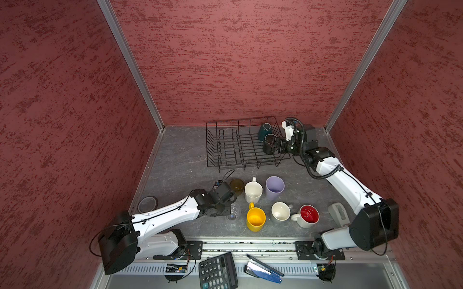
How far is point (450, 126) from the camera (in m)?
0.555
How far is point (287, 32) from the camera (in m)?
0.804
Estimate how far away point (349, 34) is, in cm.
82.1
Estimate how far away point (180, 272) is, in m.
0.722
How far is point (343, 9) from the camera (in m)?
0.744
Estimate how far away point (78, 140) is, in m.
0.620
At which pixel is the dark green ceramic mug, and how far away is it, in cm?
(266, 129), 105.0 cm
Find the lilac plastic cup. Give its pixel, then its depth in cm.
(274, 185), 85.1 cm
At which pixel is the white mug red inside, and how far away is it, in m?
(308, 215), 0.836 m
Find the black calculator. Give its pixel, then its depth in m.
(219, 271), 0.688 m
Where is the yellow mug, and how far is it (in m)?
(256, 217), 0.833 m
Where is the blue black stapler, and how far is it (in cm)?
(253, 267), 69.8 cm
